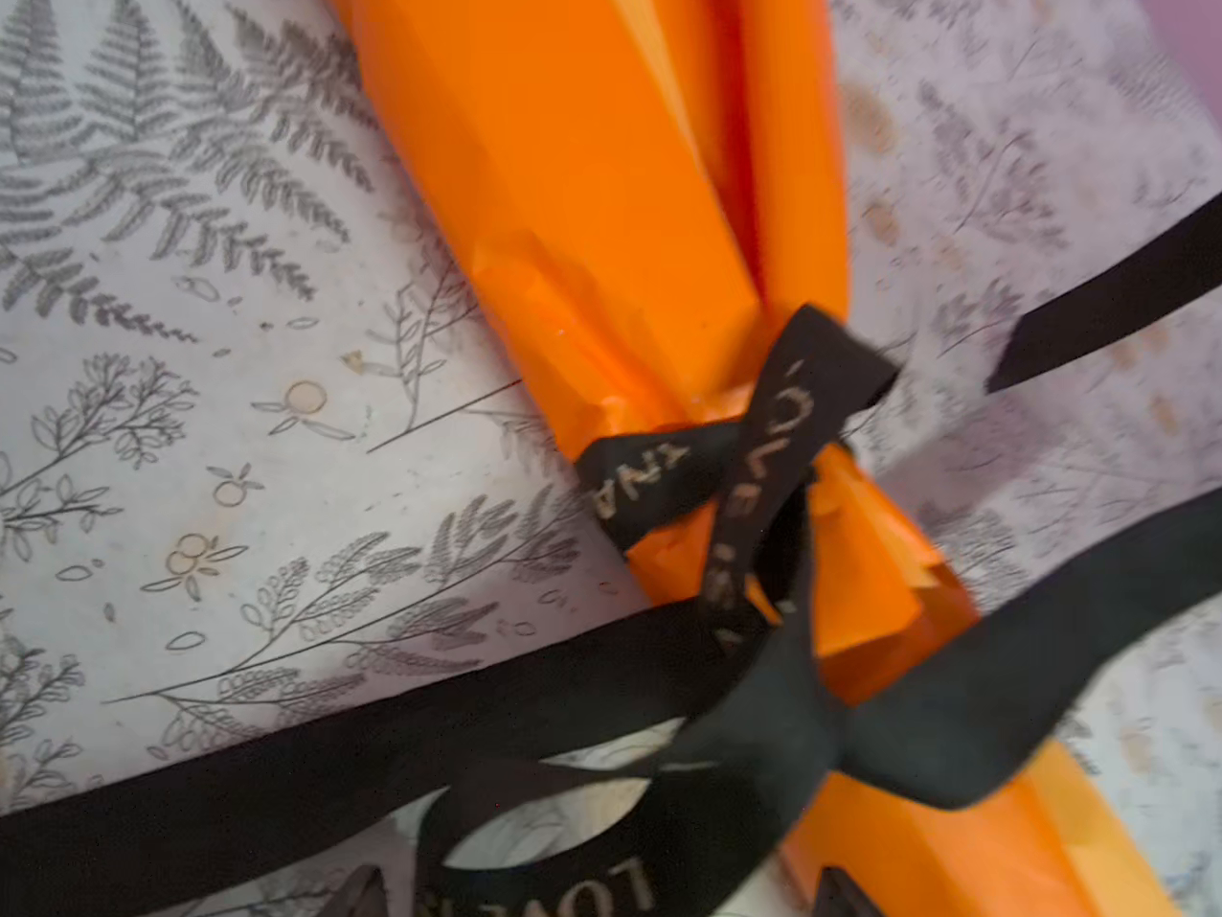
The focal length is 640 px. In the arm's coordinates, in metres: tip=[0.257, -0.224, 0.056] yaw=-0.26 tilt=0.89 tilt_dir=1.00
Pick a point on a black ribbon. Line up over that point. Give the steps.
Black ribbon: at (205, 837)
Spot straight below the gripper: (512, 872)
Gap right in the picture ≈ -0.059 m
Gap up in the picture ≈ 0.008 m
Picture right, in the arm's axes = (cos(yaw), sin(yaw)) = (cos(-0.26), sin(-0.26)) = (0.966, -0.257)
Picture up, in the arm's axes = (-sin(yaw), cos(yaw)) = (0.257, 0.966)
Move = gap right · picture right + gap up · picture up = -0.059 · (0.966, -0.257) + 0.008 · (0.257, 0.966) = (-0.055, 0.023) m
New position = tip + move = (0.257, -0.224) + (-0.055, 0.023) = (0.202, -0.201) m
Distance to move = √((-0.055)² + 0.023²) = 0.060 m
Lined up before moving (within 0.02 m)? 0.060 ≥ 0.02, so no
